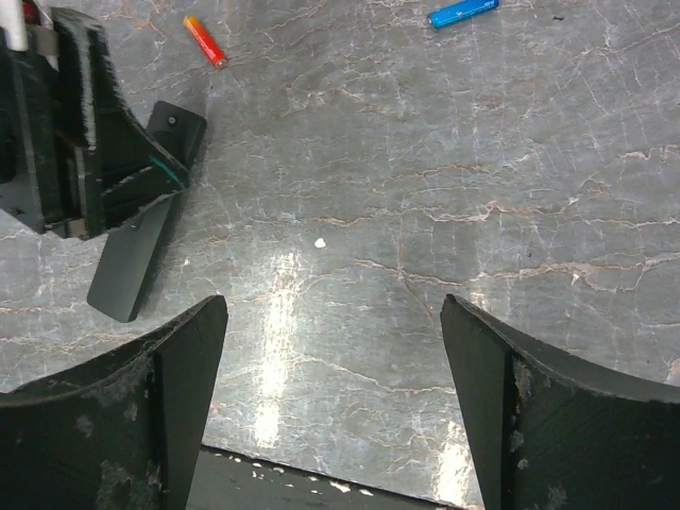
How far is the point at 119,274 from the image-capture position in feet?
0.918

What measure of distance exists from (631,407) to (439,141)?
0.229 metres

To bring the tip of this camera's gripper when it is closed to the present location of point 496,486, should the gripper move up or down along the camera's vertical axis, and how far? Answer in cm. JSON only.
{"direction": "down", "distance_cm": 3.9}

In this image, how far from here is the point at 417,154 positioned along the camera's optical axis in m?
0.266

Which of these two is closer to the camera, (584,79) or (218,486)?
(584,79)

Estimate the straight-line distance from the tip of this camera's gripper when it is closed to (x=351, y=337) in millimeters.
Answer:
126

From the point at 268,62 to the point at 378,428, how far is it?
0.258 meters

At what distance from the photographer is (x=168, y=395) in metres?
0.100

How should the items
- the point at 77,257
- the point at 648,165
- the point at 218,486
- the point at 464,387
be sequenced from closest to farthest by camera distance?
the point at 464,387 → the point at 648,165 → the point at 218,486 → the point at 77,257

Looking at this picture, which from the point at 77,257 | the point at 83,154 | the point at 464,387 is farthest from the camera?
the point at 77,257

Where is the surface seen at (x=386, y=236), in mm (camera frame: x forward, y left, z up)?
(268, -31, 12)

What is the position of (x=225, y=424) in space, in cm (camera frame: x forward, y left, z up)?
(28.5, 7.7, -11.6)

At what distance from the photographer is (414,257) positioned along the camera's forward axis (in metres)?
0.264

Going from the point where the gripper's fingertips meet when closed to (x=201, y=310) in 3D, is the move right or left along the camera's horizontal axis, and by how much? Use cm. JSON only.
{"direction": "left", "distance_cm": 4.0}

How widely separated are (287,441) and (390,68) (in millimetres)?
256

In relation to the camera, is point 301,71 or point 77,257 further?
point 77,257

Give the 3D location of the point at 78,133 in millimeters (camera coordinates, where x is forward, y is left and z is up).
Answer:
(184, 116, 55)

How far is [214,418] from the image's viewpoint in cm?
28.7

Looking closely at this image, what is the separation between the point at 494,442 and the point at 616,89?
239mm

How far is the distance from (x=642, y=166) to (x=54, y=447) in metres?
0.295

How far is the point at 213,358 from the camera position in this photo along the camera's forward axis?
13.6 cm

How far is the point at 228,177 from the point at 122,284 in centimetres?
10.2

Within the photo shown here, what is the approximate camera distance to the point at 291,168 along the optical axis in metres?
0.283

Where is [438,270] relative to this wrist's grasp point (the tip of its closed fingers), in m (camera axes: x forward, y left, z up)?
(0.112, -0.065, 0.009)

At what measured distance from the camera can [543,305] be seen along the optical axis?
0.814ft

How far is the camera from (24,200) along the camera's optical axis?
183 mm
